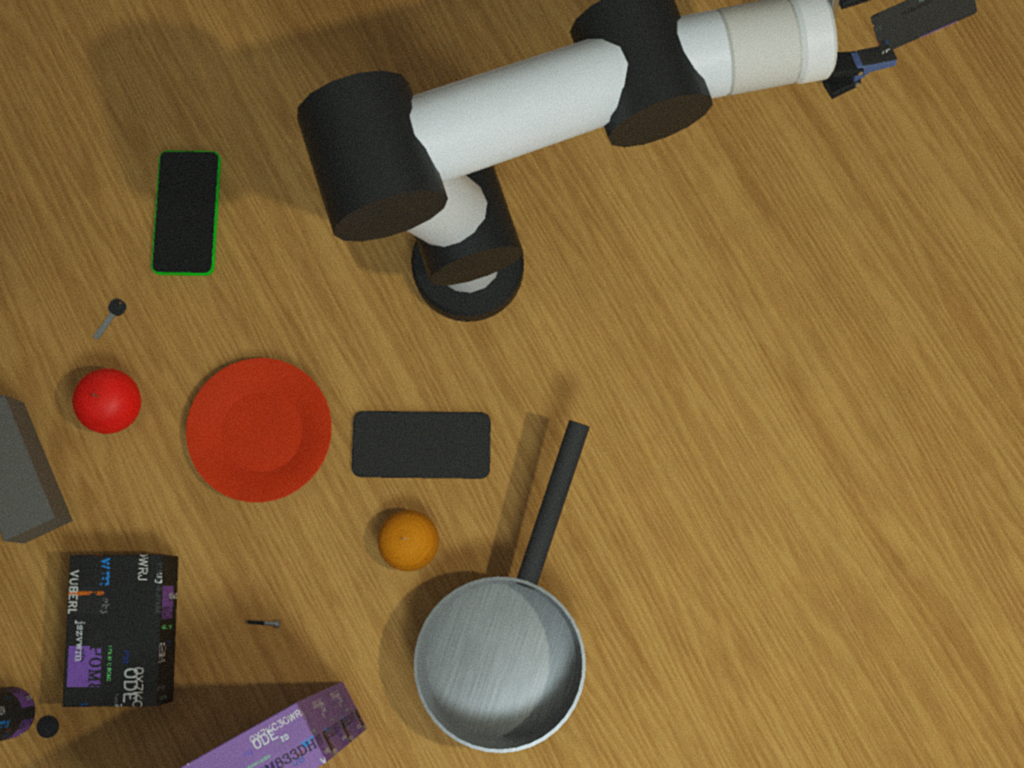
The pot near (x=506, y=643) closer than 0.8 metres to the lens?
No.
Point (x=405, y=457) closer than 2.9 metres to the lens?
Yes.
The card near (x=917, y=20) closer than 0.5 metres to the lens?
No.
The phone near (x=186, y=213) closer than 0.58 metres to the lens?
No.
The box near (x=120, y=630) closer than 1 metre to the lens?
No.
